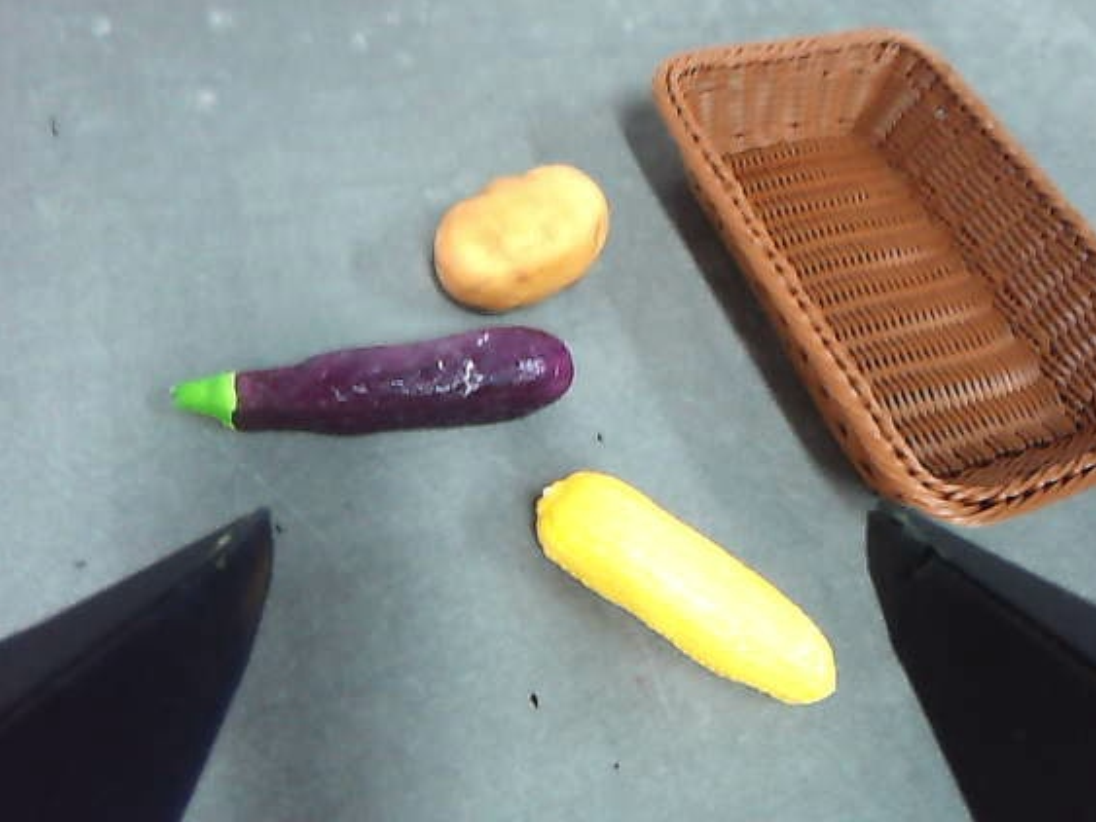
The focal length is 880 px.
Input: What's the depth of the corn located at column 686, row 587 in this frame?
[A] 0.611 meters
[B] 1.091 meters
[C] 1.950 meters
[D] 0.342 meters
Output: D
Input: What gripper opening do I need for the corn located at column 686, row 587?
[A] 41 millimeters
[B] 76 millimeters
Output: A
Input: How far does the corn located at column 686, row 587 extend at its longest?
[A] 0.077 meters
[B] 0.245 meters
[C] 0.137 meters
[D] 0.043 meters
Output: C
